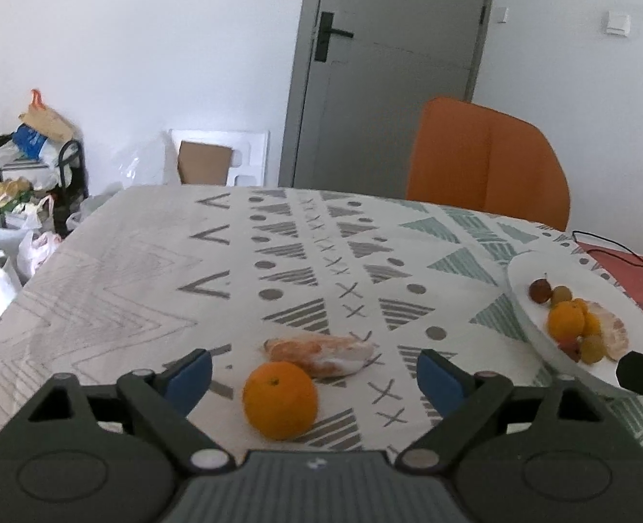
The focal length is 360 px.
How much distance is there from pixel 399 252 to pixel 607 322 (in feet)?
0.82

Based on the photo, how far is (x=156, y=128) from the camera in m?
1.48

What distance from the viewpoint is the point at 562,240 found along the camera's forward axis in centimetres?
49.5

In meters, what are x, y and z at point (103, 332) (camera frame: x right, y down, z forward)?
(-0.154, 0.049, 0.217)

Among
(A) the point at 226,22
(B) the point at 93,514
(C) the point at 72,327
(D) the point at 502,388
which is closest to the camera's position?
(B) the point at 93,514

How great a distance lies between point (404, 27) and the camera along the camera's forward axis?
1.38 meters

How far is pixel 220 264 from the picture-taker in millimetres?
308

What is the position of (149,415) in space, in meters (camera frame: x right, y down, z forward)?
(-0.039, 0.035, 0.070)

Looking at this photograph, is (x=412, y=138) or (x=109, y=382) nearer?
(x=109, y=382)

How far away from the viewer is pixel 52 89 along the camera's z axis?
1.25 metres

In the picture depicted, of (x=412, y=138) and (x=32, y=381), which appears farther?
(x=412, y=138)

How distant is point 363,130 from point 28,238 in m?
1.57

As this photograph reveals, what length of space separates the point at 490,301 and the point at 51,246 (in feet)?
4.75

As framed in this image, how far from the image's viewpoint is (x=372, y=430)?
195mm

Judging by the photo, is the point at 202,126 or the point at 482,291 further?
the point at 202,126

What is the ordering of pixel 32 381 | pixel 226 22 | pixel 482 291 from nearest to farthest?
pixel 32 381 < pixel 482 291 < pixel 226 22

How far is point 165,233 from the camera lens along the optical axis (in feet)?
1.12

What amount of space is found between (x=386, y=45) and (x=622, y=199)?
1.18 metres

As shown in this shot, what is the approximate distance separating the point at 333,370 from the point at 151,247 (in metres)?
0.21

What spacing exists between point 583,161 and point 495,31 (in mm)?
864

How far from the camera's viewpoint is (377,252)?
0.36m

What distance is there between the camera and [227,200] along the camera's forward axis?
427 millimetres

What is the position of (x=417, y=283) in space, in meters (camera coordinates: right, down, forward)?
(0.088, 0.020, 0.323)
